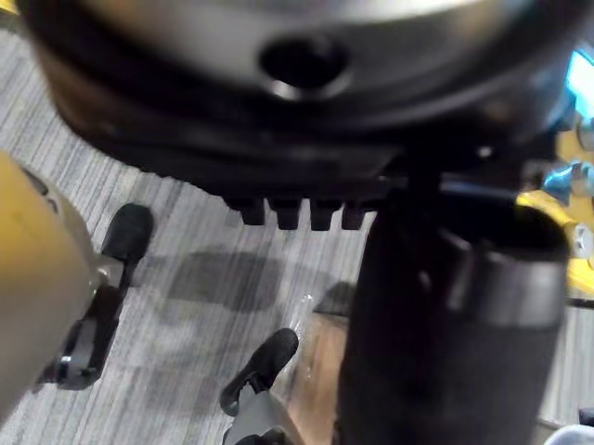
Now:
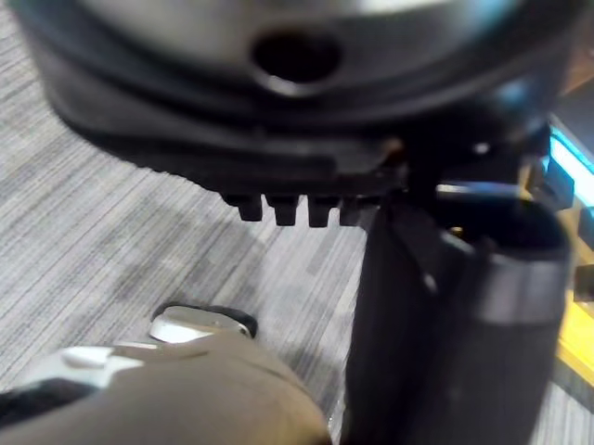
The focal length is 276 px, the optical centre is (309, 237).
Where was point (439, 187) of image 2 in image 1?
moved
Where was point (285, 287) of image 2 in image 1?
[206, 259]
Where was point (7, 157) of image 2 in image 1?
out of view
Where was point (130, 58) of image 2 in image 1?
on the gripper
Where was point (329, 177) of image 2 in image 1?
on the gripper
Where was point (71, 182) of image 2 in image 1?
out of view
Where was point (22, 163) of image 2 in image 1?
out of view
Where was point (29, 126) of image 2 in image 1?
out of view
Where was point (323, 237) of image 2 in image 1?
hidden
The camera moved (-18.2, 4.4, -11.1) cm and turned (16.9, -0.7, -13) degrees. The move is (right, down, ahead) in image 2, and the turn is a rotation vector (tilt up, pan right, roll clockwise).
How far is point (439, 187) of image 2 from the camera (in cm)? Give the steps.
Match in image 1: it moved, so can't triangulate
Depth ~ 5.4 cm
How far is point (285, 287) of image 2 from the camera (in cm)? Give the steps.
Match in image 1: (206, 259)
Lens distortion: small
Without the rotation = (206, 259) rotated by (-16.9, 0.7, 13) degrees = (192, 319)
Shift in x = 192 - 285 = -93 px
Pixels from centre = 192 - 309 = -117 px
Depth = (focal length * move right - pixels from centre * move ahead) / shift = (276 * (-18.2) - (-117) * (-11.1)) / (-93) = (-5023.2 - 1298.7) / (-93) = -6321.9 / (-93) = 68.0 cm
